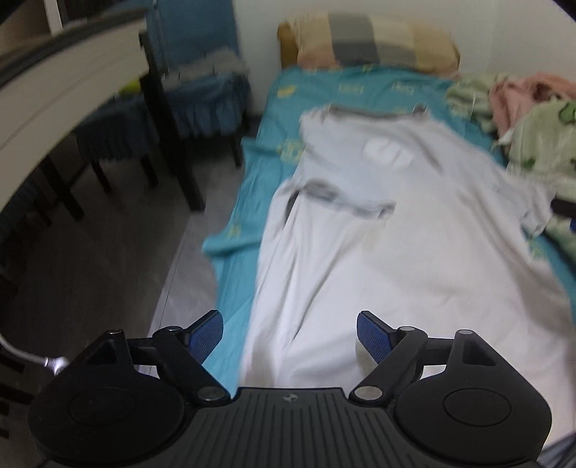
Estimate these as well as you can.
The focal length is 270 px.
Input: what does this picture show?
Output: A black gripper faces a bed where a big pale cloth is spread over teal bedding, with more fabric piled around the edges.
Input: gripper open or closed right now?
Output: It's open, with a clear gap between the two black fingers.
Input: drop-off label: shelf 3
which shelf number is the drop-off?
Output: shelf 3
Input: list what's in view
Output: A bed with a teal sheet, a large pale grey cloth spread on it, some bundled fabric at the edges, a dark chair-like seat and the black gripper.
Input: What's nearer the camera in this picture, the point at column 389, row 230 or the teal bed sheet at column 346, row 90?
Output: The point at column 389, row 230
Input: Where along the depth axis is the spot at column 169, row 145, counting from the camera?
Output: 30.0 inches
